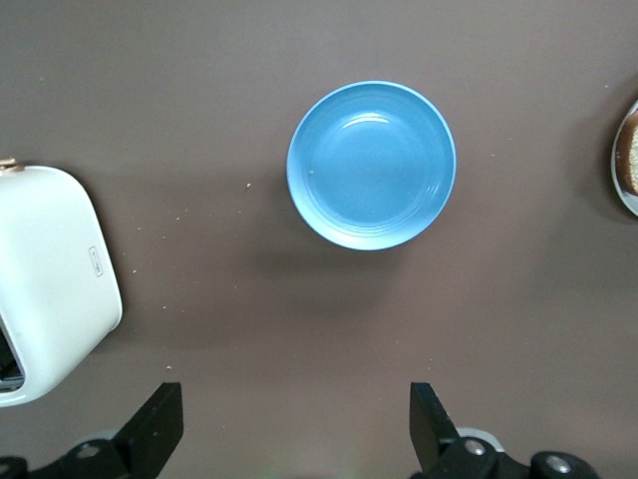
- Estimate how far from the lens the spot at <239, 461> is. I need it in millimetres.
- About 640 mm.
- Find the distance between the spot at <225, 221> and the spot at <210, 438>. I need it in millimetres.
- About 371 mm.
- is the spot at <158, 34> behind the spot at <537, 425> depth-wise
True or false?
- False.
- How far would I have to move to get from the spot at <360, 234> to the spot at <239, 461> in a straight line, in millimetres?
- About 445 mm.
- What's the distance to the spot at <360, 234> from the camera position, in millimetres?
- About 491 mm.
- In this picture, how far from the camera is the spot at <595, 433>, in millimetres?
- About 628 mm.
- I want the one farther from the camera, the spot at <210, 438> or the spot at <225, 221>.
- The spot at <210, 438>.
